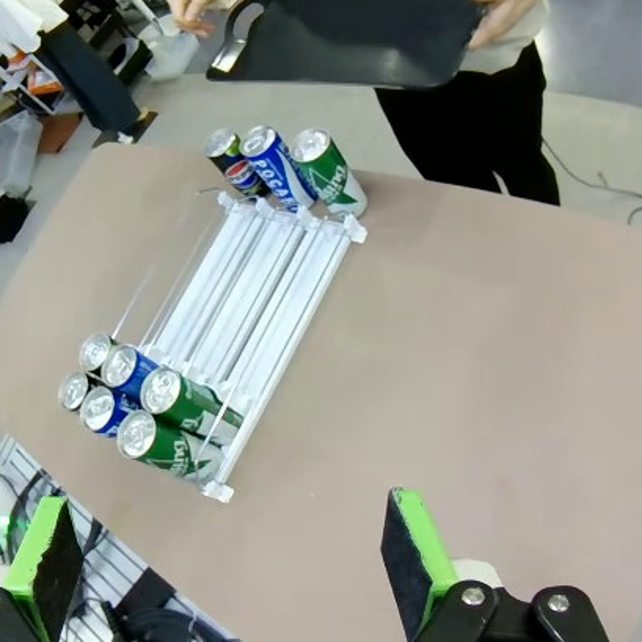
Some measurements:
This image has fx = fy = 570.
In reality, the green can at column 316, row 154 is forty-eight millimetres wide.
